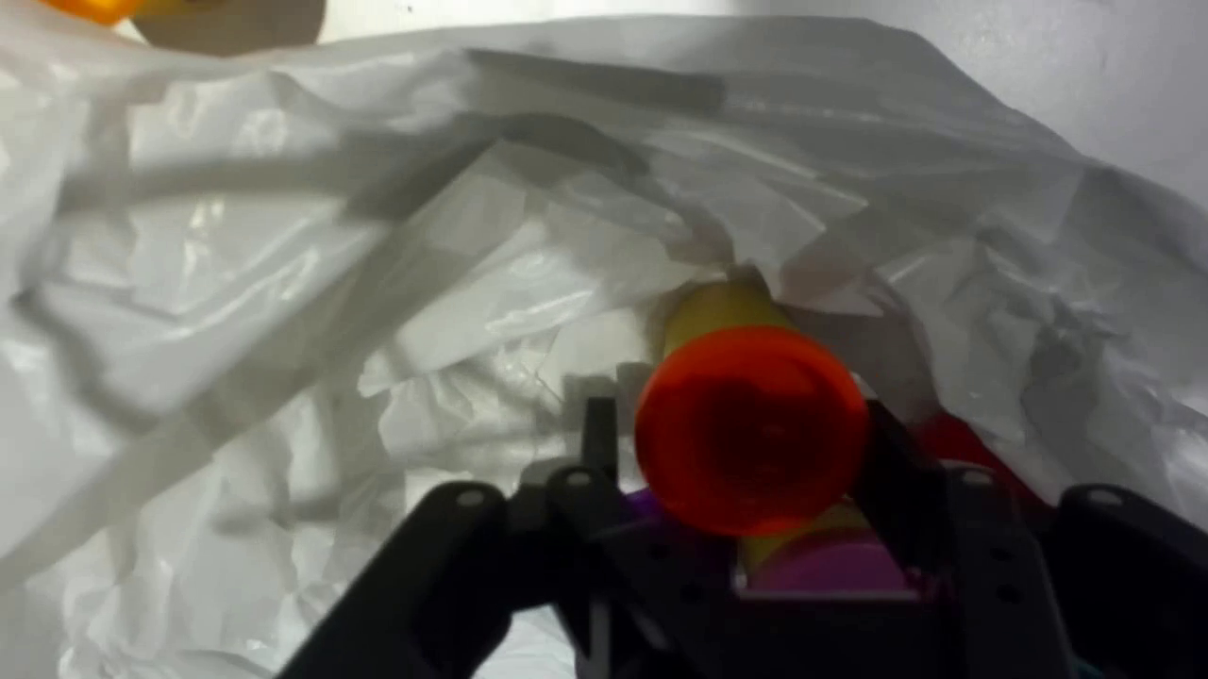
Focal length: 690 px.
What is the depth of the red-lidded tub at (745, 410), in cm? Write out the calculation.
Actual size ≈ 4.8 cm
Edges: (659, 500), (815, 342)
Apparent size = √((815 - 659)² + (500 - 342)²) = 222 px
Distance from the camera = focal length · actual size / apparent size = 690 · 4.8 / 222 = 14.9 cm
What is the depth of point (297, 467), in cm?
17.4
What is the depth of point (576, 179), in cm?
12.8
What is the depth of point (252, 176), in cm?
10.8
